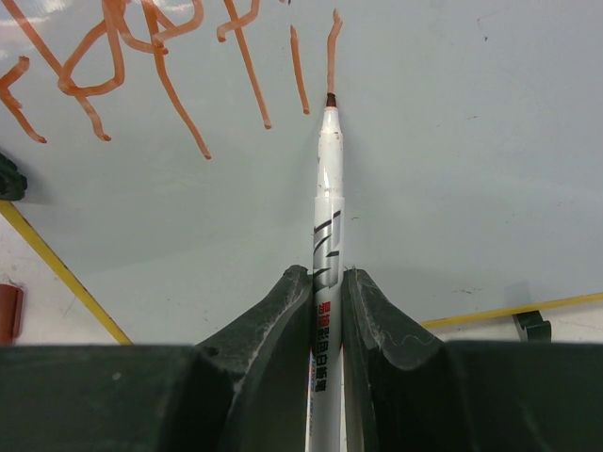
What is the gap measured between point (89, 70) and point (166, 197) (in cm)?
5.0

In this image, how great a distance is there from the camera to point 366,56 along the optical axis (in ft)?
0.415

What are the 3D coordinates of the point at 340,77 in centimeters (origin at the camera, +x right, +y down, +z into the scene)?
(1.3, -4.8, 13.1)

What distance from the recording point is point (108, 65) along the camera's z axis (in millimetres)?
126

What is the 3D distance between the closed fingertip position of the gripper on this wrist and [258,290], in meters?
0.061

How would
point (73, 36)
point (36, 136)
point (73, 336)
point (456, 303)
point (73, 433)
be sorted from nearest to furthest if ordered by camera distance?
point (73, 433) < point (73, 36) < point (36, 136) < point (456, 303) < point (73, 336)

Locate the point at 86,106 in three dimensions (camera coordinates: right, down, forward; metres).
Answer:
(-0.068, -0.038, 0.134)

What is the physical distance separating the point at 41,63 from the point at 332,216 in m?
0.096

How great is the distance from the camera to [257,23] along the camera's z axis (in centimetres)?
11.9

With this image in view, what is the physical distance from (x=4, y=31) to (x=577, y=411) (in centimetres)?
15.2

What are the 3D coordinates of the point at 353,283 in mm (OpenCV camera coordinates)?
(15, 17, 118)

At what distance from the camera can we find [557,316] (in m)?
0.238

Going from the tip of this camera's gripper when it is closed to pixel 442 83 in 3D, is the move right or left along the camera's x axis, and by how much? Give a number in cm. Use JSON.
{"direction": "right", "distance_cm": 3.8}

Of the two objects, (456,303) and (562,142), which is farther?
(456,303)

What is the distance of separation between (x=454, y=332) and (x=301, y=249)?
0.125m

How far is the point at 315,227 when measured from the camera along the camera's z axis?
0.433ft

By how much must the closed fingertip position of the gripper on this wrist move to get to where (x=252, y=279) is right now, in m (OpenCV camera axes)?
(-0.032, 0.007, 0.046)

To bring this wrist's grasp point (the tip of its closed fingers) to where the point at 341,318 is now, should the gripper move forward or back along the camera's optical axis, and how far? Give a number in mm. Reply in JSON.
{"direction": "back", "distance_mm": 26}

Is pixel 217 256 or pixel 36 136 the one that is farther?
pixel 217 256

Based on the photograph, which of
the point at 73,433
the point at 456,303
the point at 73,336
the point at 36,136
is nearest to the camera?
the point at 73,433

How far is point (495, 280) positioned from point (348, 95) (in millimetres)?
132

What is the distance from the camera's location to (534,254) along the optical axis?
0.634ft

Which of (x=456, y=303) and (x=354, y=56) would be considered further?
(x=456, y=303)

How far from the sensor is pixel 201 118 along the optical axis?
13.9cm

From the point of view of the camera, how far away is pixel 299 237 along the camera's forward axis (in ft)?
0.583

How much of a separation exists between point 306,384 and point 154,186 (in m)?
0.091

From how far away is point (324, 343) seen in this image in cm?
12.5
